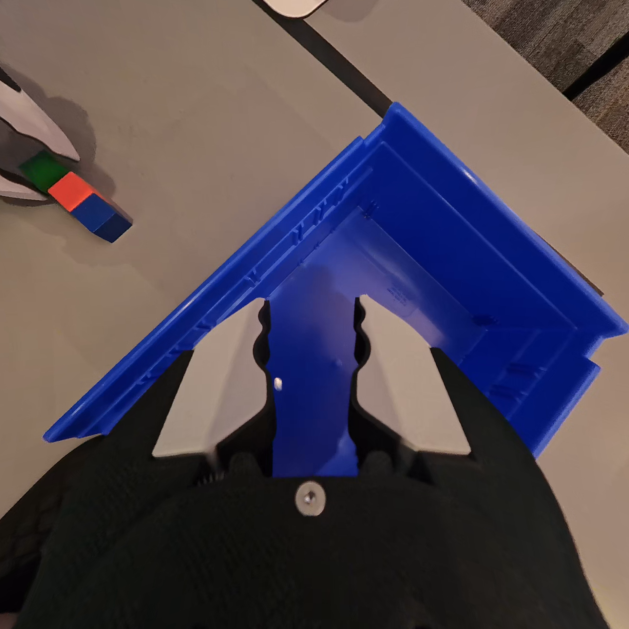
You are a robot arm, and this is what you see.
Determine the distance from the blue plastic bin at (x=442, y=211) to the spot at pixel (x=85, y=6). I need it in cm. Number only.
39.5
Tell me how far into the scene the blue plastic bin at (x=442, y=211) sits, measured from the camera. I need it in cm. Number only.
20.0
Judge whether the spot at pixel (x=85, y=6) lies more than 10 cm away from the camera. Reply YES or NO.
YES
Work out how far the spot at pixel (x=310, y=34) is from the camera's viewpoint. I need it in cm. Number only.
28.0
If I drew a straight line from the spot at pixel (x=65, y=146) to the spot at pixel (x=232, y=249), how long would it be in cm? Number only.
15.0
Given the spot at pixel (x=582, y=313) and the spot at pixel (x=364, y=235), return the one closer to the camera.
spot at pixel (x=582, y=313)
